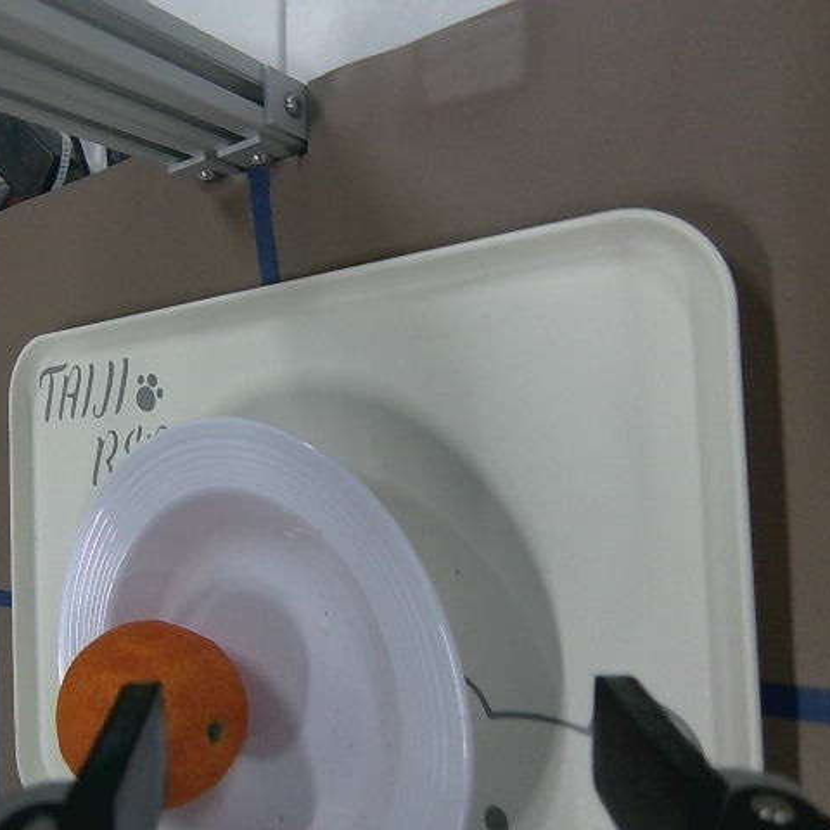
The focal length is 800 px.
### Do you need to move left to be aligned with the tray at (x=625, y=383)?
No.

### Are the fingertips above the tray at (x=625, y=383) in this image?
No.

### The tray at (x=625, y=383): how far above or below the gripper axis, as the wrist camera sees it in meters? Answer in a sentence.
Relative to where the jaws point in the wrist view, the tray at (x=625, y=383) is 0.057 meters up.

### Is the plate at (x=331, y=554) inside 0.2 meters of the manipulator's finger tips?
Yes.

